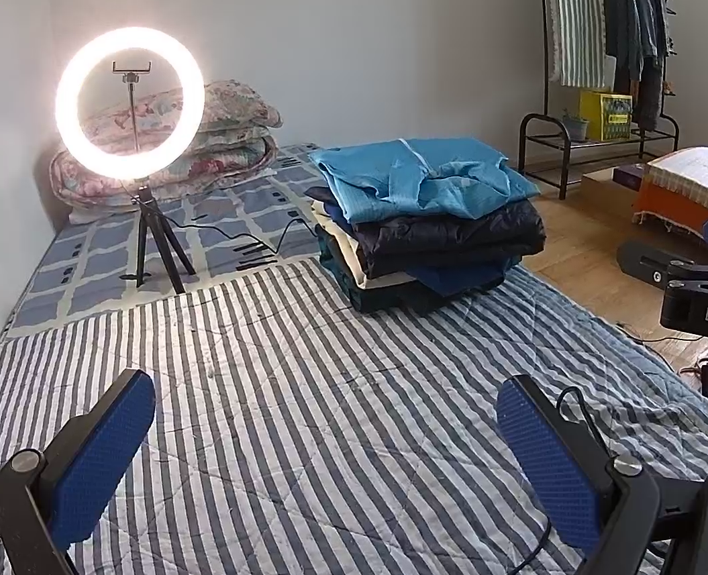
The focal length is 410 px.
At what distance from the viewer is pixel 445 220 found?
0.548 metres

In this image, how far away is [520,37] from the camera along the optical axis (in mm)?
1946

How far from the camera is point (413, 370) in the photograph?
51.0 centimetres

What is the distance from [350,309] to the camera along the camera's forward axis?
0.634m

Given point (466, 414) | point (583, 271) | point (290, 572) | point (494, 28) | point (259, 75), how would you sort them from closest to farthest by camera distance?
point (290, 572), point (466, 414), point (583, 271), point (259, 75), point (494, 28)

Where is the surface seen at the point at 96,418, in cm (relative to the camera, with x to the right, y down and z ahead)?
(-6.2, 3.4, 8.4)

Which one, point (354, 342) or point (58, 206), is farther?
point (58, 206)

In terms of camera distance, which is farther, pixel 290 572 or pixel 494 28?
pixel 494 28

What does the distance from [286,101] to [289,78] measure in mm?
105

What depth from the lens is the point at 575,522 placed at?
0.229ft

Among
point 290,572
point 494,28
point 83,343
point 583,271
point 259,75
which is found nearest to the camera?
point 290,572

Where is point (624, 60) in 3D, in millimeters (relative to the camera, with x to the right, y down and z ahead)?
(1590, -1240, 1723)

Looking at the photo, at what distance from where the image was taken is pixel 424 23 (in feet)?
5.643

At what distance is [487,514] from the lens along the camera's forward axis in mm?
332

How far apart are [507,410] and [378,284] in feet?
1.510

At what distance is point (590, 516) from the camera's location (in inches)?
2.56

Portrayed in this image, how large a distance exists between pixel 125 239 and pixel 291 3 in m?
1.245

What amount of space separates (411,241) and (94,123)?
42.06 inches

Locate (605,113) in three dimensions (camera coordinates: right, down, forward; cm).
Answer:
(148.7, -96.6, 191.8)

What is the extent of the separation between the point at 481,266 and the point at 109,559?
1.903 ft

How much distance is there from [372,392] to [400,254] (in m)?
0.177

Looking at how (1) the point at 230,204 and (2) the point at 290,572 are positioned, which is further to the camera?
(1) the point at 230,204

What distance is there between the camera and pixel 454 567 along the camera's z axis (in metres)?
0.294
